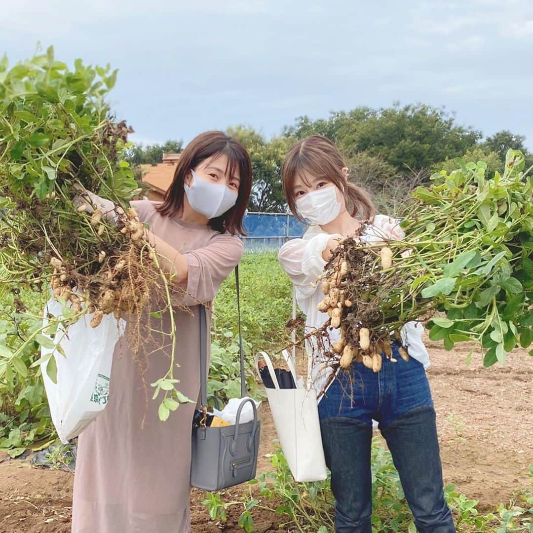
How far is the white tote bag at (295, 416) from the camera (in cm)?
179.2
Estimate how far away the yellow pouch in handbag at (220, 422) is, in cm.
183.3
